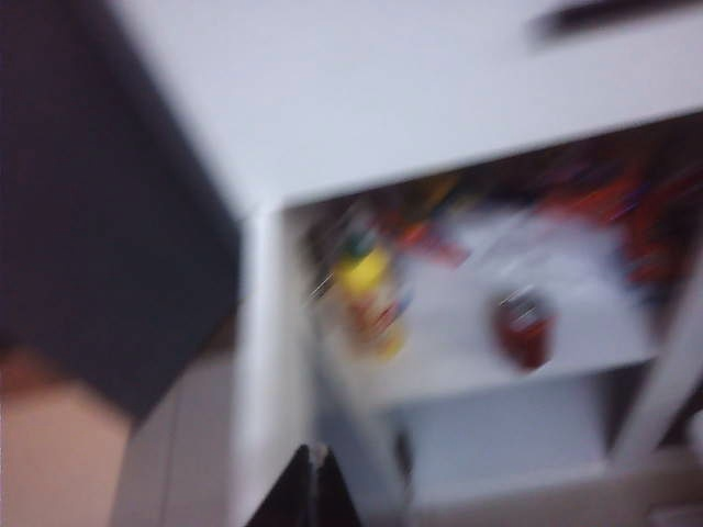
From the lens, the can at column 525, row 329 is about 61 centimeters away.
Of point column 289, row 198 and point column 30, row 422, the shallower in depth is point column 289, row 198.
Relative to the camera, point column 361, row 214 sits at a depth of 76 centimeters.
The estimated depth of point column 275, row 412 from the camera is 28 centimeters.
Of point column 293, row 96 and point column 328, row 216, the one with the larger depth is point column 328, row 216.
